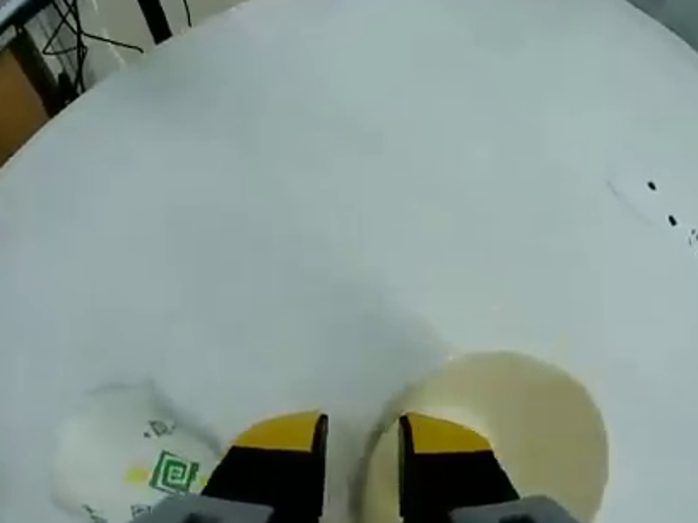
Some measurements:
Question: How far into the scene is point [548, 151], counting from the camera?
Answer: 22.4 cm

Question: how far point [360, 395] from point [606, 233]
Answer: 18.7 cm

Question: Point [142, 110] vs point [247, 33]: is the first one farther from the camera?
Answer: Nope

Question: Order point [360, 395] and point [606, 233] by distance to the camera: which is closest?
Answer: Point [360, 395]

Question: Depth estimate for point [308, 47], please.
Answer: 29.0 cm

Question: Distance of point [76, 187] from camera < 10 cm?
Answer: Nope

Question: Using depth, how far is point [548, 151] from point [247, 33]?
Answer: 31.5 cm

